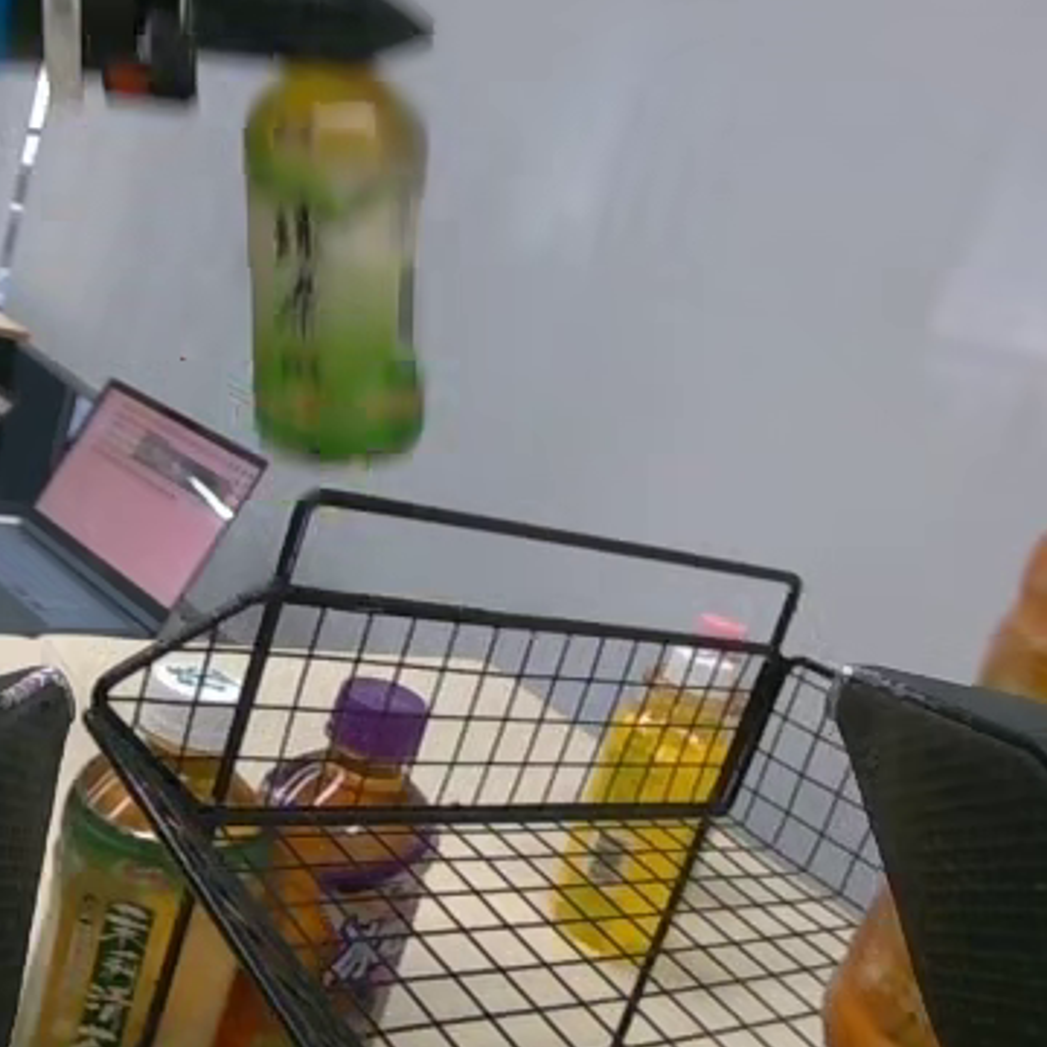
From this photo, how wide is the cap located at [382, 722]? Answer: 3.1 centimetres
